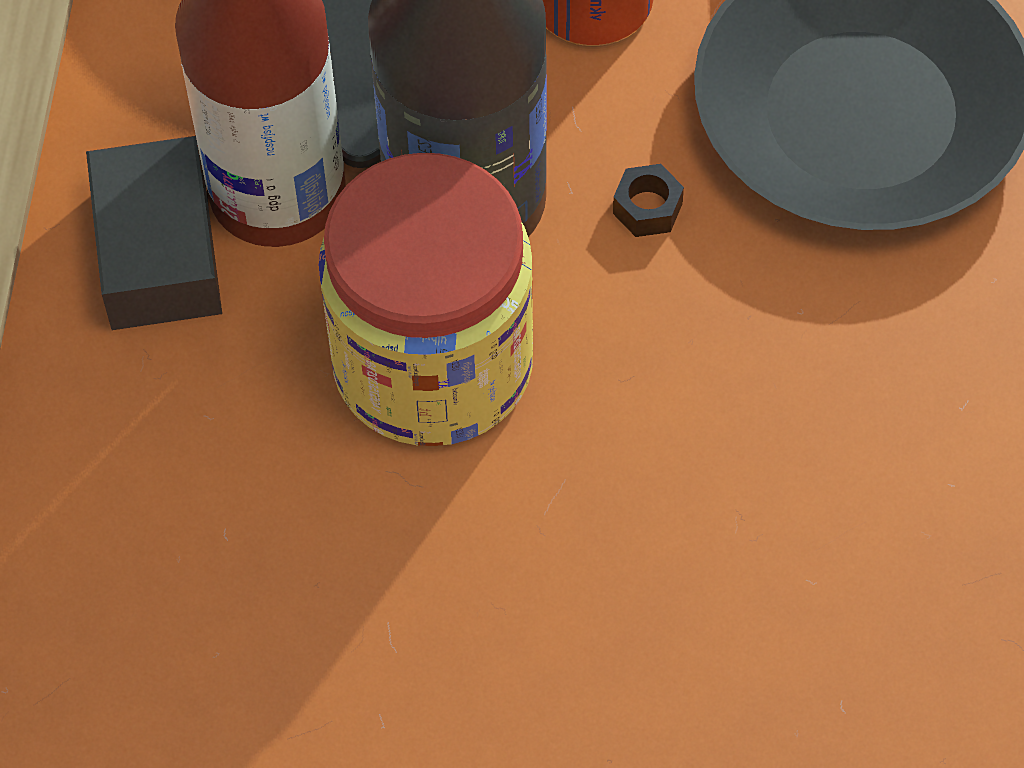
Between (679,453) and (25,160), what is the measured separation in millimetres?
304

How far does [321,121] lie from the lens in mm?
1121

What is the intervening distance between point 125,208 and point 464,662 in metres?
0.234

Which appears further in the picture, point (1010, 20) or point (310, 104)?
point (1010, 20)

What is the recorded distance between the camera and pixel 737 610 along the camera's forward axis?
3.607ft

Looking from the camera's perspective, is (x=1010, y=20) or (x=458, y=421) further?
(x=1010, y=20)

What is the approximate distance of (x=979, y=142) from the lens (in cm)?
118.7

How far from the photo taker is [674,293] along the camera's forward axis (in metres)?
1.167

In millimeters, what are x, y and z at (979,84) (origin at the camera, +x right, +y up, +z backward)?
(198, 127, -1202)

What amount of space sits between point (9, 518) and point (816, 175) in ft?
1.185

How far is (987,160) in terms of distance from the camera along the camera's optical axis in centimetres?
117.6

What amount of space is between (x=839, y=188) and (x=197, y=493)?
0.295m

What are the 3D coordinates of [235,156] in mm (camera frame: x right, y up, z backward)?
(-109, 90, -1122)

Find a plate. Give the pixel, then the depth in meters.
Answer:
[864, 104], 1.205 meters

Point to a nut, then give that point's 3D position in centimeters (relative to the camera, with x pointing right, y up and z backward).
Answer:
[648, 183], at (5.7, 8.4, -118.4)

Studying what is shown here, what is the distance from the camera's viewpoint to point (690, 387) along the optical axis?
3.759ft

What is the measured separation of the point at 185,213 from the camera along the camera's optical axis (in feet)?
3.773

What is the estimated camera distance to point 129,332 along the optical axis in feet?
3.809

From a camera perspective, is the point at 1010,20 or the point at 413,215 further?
the point at 1010,20
